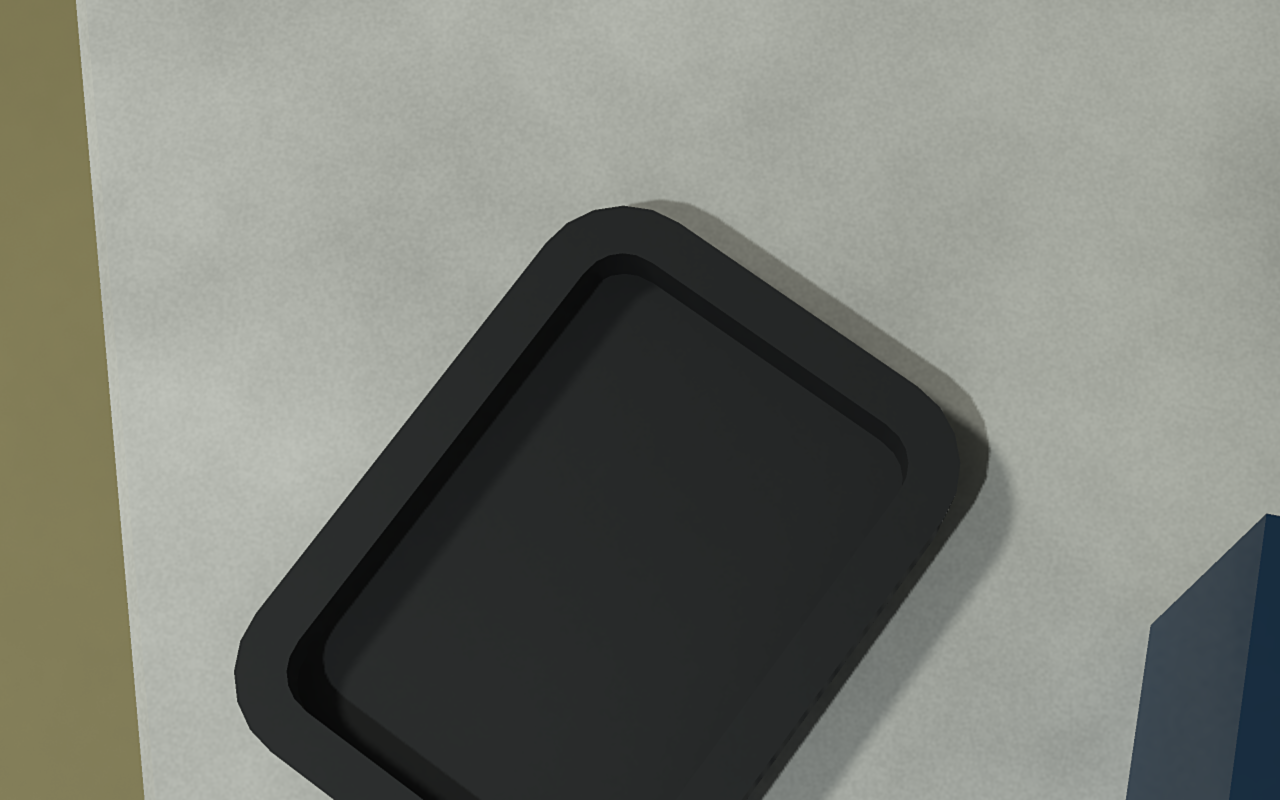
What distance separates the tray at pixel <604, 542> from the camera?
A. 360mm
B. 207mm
A.
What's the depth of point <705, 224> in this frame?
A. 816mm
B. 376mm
B.
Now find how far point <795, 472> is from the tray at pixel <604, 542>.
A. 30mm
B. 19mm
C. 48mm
A.
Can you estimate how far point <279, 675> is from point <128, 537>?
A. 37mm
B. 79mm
A.
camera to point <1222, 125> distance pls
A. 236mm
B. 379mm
B.
